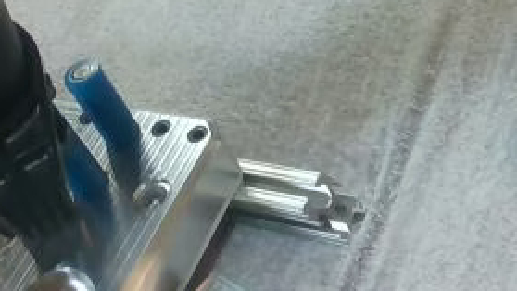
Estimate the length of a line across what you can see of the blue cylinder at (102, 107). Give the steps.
Actual span ≈ 6.3 cm
Edge pixels: (78, 61), (139, 177)
Apparent span = √((139 - 78)² + (177 - 61)²) = 131 px
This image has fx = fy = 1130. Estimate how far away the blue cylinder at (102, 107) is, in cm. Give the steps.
Distance = focal length × actual span / apparent span = 1130 × 6.3 / 131 = 54.3 cm
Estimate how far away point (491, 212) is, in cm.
53.6
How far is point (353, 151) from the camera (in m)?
0.587
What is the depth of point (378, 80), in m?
0.616
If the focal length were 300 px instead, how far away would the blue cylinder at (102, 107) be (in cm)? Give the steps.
Distance = focal length × actual span / apparent span = 300 × 6.3 / 131 = 14.4 cm
